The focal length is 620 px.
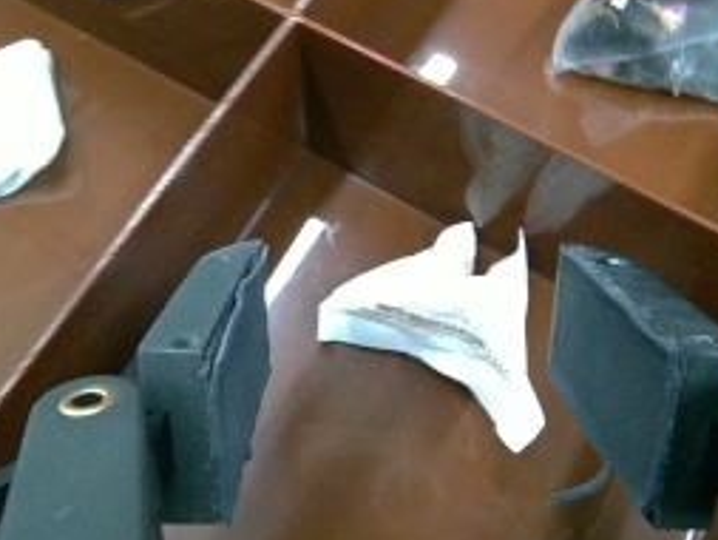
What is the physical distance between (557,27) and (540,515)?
0.428 feet

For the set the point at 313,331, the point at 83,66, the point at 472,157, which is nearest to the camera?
the point at 472,157

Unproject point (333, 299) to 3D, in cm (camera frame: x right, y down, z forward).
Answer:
(-0.6, 0.7, 13.7)

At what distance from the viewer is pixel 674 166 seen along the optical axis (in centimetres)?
16.2

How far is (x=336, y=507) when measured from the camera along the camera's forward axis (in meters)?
0.132

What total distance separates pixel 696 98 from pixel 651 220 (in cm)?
8.0

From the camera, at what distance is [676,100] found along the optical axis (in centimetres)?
16.7

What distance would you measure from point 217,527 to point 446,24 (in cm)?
14.2

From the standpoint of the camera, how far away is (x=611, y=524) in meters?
0.132

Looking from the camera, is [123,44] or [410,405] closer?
[410,405]

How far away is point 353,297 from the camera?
0.133 m

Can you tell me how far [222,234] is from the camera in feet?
0.454

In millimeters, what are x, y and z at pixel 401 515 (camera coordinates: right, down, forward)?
(9, 52, 131)

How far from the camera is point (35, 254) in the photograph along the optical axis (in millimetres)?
147

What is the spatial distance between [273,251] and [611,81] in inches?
4.10

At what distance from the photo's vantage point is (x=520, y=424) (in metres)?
0.128

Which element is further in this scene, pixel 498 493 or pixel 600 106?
pixel 600 106
